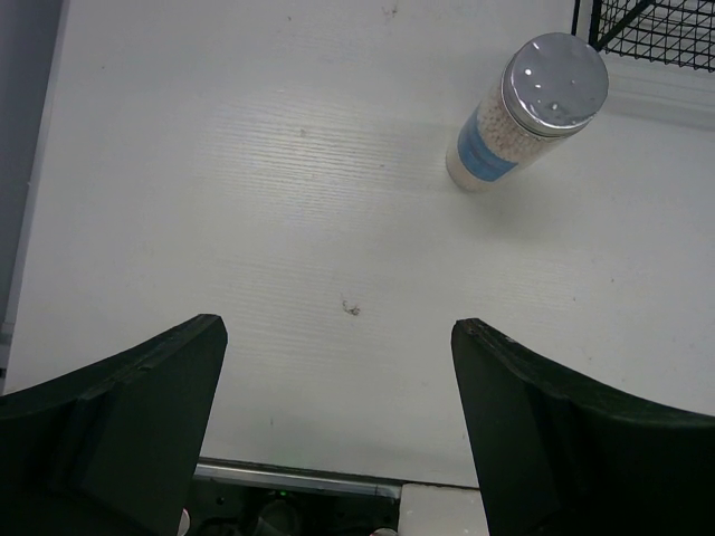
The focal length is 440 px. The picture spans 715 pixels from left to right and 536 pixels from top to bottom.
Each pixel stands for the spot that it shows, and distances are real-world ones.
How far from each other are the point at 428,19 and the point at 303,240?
231 millimetres

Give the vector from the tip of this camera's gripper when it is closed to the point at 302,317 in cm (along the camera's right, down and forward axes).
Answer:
(-3.8, 2.0, 22.7)

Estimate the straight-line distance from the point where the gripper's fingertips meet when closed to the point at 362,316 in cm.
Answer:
22.9

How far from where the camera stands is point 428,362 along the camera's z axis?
0.378 m

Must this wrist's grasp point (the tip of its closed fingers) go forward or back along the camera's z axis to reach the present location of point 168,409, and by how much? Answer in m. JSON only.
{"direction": "back", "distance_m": 0.046}

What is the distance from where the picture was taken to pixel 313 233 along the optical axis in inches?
14.95

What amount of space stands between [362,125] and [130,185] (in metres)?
0.210

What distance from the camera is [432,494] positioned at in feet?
1.216

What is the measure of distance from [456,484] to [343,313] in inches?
6.96

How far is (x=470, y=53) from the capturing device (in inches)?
15.44

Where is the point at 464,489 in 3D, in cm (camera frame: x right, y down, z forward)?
(9.6, 18.6, 37.6)

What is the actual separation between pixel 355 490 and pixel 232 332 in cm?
17.2

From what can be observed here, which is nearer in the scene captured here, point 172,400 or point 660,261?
point 172,400

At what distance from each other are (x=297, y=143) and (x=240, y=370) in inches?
7.98

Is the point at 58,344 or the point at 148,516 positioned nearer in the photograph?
the point at 148,516

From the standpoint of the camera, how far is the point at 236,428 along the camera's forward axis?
1.214 feet

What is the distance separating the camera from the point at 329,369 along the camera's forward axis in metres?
0.375

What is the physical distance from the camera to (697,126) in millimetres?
395

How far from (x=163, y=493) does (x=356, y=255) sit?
0.290 meters

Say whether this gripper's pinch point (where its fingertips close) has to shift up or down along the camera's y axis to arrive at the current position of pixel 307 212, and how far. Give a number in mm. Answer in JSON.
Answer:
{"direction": "up", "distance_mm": 71}

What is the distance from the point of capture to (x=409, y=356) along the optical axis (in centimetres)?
37.7

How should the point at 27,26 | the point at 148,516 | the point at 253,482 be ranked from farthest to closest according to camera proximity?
the point at 27,26 → the point at 253,482 → the point at 148,516

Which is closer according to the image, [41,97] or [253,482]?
[253,482]

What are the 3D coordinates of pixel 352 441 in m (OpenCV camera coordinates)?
(-0.001, 0.143, 0.373)

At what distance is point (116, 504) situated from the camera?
0.082 m

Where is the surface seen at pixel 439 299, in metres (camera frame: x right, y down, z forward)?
(0.075, 0.022, 0.380)

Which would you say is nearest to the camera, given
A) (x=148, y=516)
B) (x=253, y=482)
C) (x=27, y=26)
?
(x=148, y=516)
